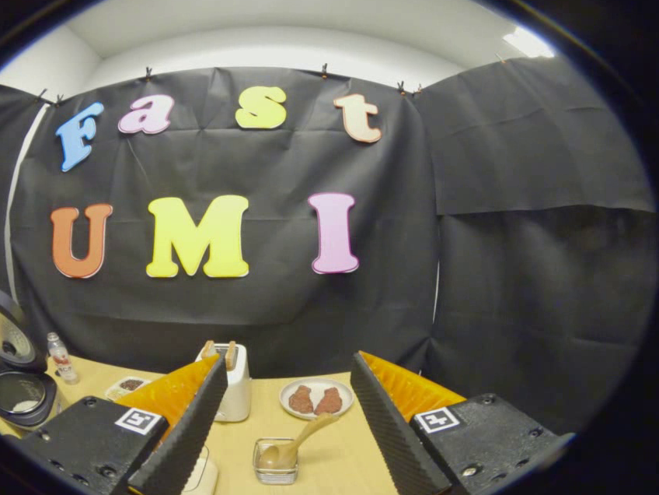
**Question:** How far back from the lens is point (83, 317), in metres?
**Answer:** Somewhere near 0.533 metres.

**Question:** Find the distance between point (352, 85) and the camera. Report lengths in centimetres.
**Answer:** About 101.4 centimetres from the camera.

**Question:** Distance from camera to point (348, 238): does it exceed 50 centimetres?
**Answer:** Yes.

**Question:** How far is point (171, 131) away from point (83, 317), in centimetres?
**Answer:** Around 87.5 centimetres.

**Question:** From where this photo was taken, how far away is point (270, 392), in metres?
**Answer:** 0.576 metres or so.

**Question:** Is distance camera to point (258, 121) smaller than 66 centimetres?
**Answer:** No.

